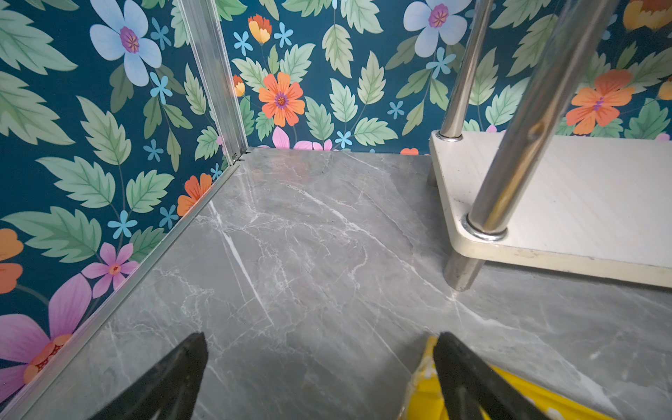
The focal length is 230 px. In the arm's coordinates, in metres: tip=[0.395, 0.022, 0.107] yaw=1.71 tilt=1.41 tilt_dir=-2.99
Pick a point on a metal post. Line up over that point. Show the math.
Metal post: at (584, 16)
Spot straight below the gripper: below the picture
Offset right in the picture ~ 0.116 m
Offset up in the picture ~ 0.078 m
Picture right, in the arm's axes = (cos(yaw), sin(yaw)) = (cos(1.71), sin(1.71)) = (-0.139, 0.990)
Picture up, in the arm's axes = (-sin(yaw), cos(yaw)) = (-0.990, -0.139)
Move = offset right * picture right + offset up * picture up = 0.116 * (-0.139, 0.990) + 0.078 * (-0.990, -0.139) = (-0.093, 0.104) m
New position = tip + move = (0.395, 0.022) + (-0.093, 0.104) = (0.302, 0.126) m
Length of the move = sqrt((-0.093)**2 + 0.104**2) = 0.140 m
Lined up to begin with (within 0.02 m)? 0.140 >= 0.02, so no
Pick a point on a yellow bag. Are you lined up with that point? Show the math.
Yellow bag: at (423, 401)
Spot straight below the gripper: below the picture
Offset right in the picture ~ 0.056 m
Offset up in the picture ~ 0.001 m
Picture right, in the arm's axes = (cos(yaw), sin(yaw)) = (cos(1.71), sin(1.71)) = (-0.139, 0.990)
Picture up, in the arm's axes = (-sin(yaw), cos(yaw)) = (-0.990, -0.139)
Move = offset right * picture right + offset up * picture up = 0.056 * (-0.139, 0.990) + 0.001 * (-0.990, -0.139) = (-0.009, 0.055) m
New position = tip + move = (0.395, 0.022) + (-0.009, 0.055) = (0.386, 0.077) m
Length of the move = sqrt((-0.009)**2 + 0.055**2) = 0.056 m
Lined up (within 0.02 m)? 0.056 >= 0.02, so no
